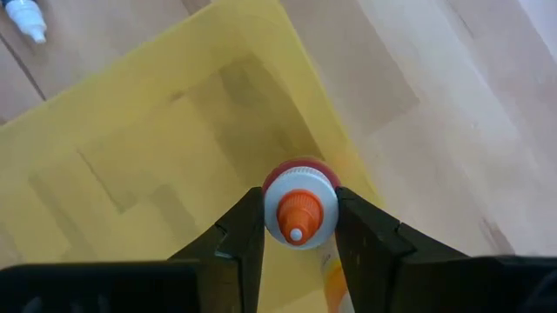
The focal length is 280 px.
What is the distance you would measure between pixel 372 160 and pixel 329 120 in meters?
0.04

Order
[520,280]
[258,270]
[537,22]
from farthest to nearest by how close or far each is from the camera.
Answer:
[537,22] → [258,270] → [520,280]

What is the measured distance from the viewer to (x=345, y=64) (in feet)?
0.63

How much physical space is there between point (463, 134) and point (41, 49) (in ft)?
0.98

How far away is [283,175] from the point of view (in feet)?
0.33

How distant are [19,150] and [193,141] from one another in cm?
12.9

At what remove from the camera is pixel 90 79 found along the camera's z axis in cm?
19.9

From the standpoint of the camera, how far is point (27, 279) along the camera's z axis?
0.115 ft

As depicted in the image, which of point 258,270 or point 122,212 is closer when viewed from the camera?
point 258,270

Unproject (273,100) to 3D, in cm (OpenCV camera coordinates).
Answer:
(-0.2, -3.7, 19.5)

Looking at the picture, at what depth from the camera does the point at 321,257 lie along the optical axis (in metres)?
0.16

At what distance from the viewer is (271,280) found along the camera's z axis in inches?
7.96

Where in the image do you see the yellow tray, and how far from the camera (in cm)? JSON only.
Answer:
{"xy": [114, 149], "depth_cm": 20.1}

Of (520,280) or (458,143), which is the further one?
(458,143)

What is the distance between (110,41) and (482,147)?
0.875 feet

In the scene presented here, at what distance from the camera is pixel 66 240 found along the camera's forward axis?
0.677 feet

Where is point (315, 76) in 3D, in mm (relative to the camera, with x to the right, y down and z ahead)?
(26, -53, 193)

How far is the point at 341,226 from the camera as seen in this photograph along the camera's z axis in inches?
3.87
